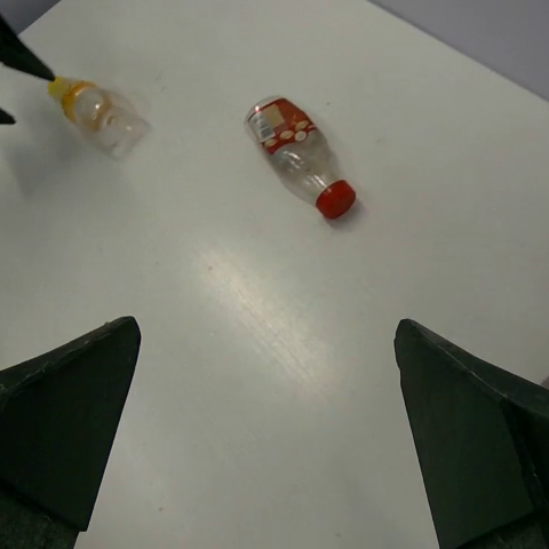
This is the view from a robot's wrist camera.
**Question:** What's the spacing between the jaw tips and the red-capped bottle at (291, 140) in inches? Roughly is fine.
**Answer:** 14

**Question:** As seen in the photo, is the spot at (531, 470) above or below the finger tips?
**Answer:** below

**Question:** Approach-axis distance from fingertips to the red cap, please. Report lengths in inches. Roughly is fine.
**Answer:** 10

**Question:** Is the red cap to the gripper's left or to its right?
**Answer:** right

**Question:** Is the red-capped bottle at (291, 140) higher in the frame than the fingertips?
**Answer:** yes

